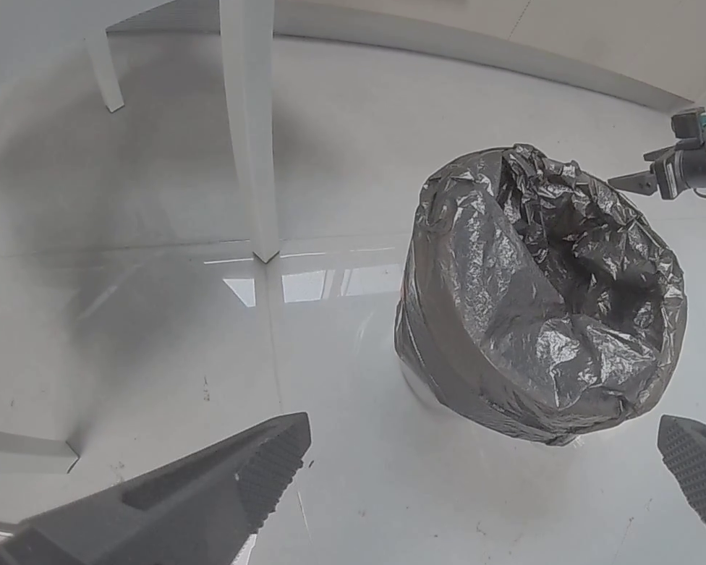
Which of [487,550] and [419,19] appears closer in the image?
[487,550]

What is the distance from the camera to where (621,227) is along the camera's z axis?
28.5cm

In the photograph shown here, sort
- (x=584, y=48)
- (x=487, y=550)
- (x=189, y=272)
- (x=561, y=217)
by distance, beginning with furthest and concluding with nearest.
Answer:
(x=584, y=48), (x=189, y=272), (x=487, y=550), (x=561, y=217)

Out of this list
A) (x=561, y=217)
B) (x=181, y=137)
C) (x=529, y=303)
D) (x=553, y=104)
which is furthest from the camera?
(x=553, y=104)

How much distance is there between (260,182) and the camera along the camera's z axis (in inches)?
13.73

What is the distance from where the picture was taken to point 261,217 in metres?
0.399

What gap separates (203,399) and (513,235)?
0.367 meters

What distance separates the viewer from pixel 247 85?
244 millimetres

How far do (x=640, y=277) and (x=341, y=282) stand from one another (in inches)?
13.85

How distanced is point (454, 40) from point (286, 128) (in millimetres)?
441

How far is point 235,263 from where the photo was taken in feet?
1.597

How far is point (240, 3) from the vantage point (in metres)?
0.186

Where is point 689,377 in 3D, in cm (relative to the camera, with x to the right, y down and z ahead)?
(60.0, 20.1, 50.2)

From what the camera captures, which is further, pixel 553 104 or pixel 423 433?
pixel 553 104

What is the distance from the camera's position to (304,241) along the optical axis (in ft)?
1.686

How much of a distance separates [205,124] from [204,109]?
0.034m

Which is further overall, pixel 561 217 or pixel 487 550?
pixel 487 550

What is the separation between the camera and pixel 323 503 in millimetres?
389

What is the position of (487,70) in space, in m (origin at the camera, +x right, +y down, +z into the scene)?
(0.294, -0.505, 0.760)

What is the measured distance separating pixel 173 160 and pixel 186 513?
0.565 meters

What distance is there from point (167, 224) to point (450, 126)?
50.4 centimetres

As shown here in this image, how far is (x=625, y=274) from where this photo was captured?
277 mm

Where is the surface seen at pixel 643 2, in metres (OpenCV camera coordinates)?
(0.589, -0.617, 0.504)
